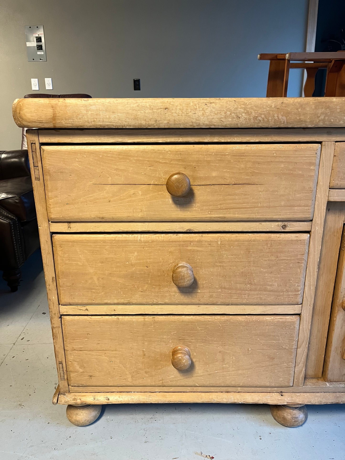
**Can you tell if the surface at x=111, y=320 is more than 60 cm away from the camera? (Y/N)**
Y

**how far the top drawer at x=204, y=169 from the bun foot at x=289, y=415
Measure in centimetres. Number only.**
76.9

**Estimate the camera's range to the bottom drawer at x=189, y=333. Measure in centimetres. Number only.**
120.1

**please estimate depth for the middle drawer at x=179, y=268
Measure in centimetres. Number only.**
112.0

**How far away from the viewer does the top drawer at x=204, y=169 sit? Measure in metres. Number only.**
1.071

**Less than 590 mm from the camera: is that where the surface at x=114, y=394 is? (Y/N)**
N

